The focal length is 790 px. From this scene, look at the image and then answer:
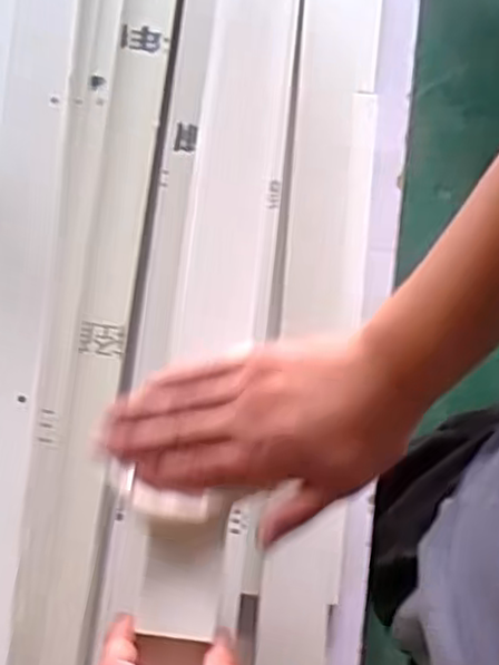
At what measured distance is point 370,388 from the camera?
45.5 cm

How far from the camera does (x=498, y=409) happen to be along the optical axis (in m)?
0.62

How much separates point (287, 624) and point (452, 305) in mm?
275

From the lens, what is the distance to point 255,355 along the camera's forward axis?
49.8 cm

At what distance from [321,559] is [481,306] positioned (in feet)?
0.80

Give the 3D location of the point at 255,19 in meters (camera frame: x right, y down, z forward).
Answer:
(0.002, -0.225, 0.656)

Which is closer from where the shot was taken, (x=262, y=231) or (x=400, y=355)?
(x=400, y=355)

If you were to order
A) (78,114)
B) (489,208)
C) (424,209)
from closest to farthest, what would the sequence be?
(489,208)
(78,114)
(424,209)

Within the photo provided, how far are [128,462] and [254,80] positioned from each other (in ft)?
1.15

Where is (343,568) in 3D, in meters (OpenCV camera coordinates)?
(0.073, 0.181, 0.589)

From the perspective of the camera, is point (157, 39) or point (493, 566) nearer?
point (493, 566)

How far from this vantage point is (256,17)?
65.7 centimetres

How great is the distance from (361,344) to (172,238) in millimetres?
262

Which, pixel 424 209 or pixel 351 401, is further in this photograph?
pixel 424 209

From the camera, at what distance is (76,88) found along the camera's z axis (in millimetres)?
669

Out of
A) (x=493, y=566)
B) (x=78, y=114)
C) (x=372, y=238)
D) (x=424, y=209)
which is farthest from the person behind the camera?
(x=424, y=209)

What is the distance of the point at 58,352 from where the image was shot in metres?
0.59

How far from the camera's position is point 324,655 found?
1.860ft

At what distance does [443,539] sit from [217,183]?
0.37m

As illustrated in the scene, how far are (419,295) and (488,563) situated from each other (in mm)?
155

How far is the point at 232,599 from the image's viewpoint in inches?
22.45

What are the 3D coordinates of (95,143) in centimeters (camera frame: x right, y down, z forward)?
(-12.3, -14.3, 65.9)

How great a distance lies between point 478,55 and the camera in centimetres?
196.2
